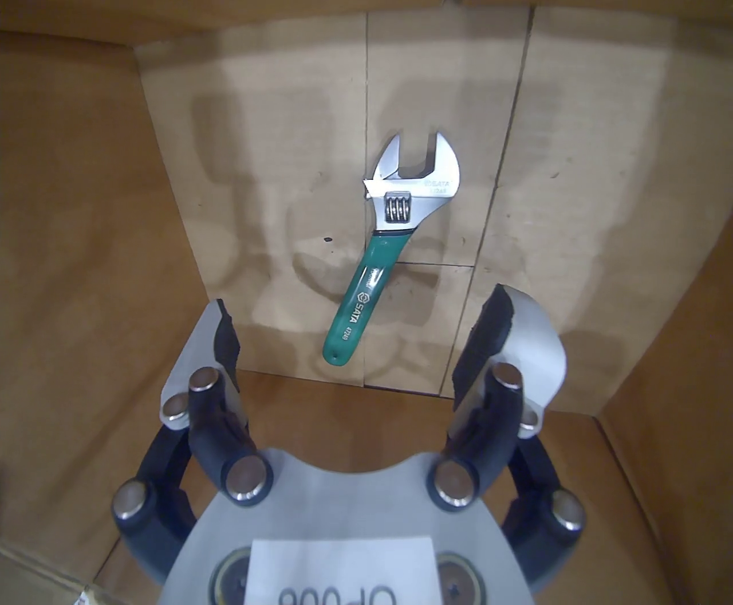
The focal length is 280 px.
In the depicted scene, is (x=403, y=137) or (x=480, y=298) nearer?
(x=403, y=137)

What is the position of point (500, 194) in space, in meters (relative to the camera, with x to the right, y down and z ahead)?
(0.070, -0.048, 0.129)

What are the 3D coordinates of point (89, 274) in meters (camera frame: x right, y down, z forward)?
(-0.125, -0.009, 0.123)

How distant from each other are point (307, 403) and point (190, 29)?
0.743ft

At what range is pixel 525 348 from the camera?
0.09 meters

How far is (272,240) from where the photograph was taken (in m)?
0.17

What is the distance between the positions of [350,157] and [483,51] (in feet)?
0.23

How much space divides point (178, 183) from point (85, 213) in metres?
0.05

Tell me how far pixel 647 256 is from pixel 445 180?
0.11 metres

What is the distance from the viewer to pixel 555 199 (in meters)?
0.12

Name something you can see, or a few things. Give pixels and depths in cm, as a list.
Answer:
- box (74, 217): 11.5 cm
- wrench (382, 260): 15.1 cm

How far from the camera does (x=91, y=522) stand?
12.2 cm

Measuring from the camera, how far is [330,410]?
7.99 inches

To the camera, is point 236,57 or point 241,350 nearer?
point 236,57

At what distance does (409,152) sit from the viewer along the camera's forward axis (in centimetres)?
12.7

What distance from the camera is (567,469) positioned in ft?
0.54

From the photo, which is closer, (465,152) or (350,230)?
(465,152)

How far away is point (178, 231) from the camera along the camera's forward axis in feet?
0.56
